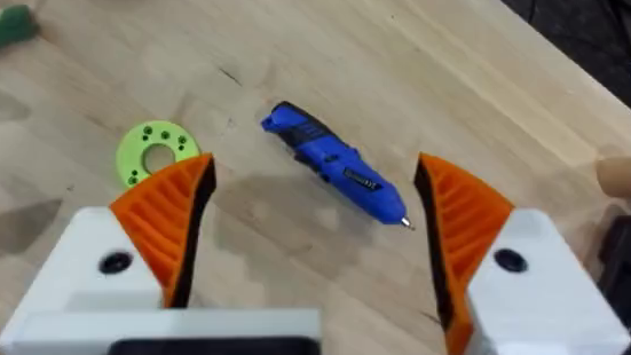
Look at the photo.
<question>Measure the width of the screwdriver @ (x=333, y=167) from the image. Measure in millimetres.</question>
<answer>53 millimetres</answer>
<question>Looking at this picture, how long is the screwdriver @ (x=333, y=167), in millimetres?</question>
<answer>203 millimetres</answer>
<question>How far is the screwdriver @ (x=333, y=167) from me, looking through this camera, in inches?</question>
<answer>19.1 inches</answer>
